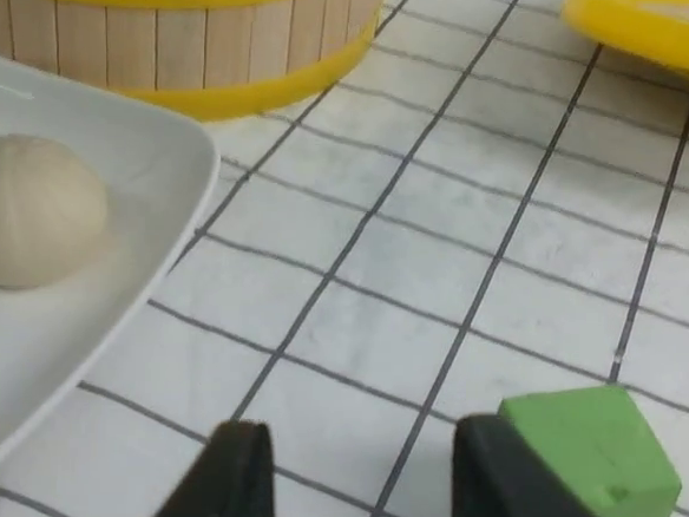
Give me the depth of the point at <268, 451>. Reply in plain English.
Along the camera's viewing axis, the point at <268, 451> is 10.9 centimeters out.
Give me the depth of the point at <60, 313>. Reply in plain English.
Along the camera's viewing axis, the point at <60, 313> is 32.3 centimeters out.
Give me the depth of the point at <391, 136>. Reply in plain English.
Along the camera's viewing axis, the point at <391, 136> is 43.1 centimeters out.
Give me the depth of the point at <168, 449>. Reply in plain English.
Along the camera's viewing axis, the point at <168, 449> is 29.6 centimeters out.
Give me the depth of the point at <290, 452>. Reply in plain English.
Along the camera's viewing axis, the point at <290, 452> is 30.0 centimeters out.
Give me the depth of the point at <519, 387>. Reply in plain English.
Along the camera's viewing axis, the point at <519, 387> is 33.0 centimeters out.
